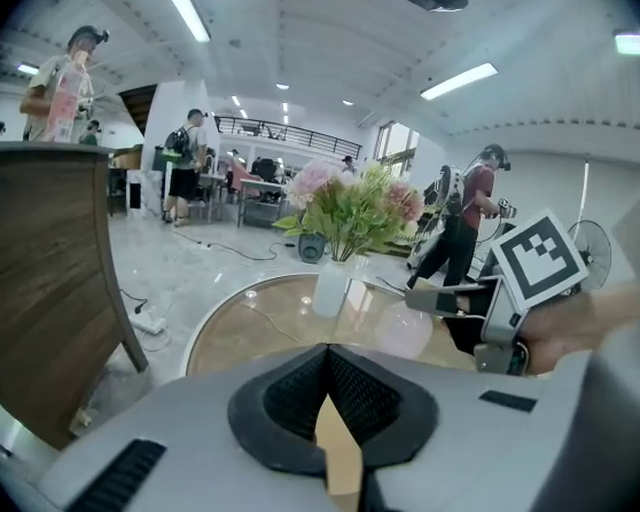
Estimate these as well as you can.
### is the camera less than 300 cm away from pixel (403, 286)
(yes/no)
yes

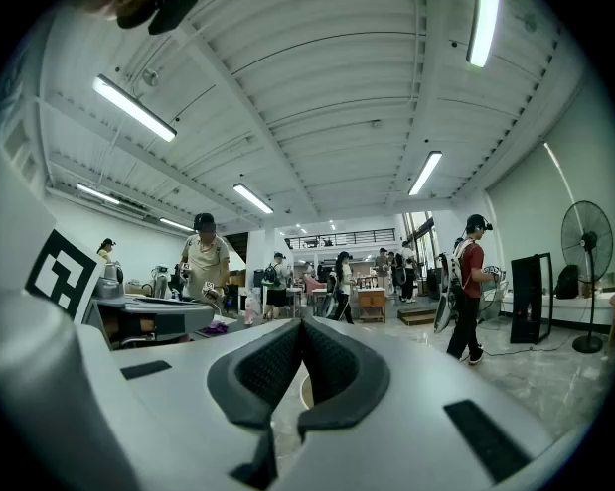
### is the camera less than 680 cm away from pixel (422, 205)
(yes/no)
yes

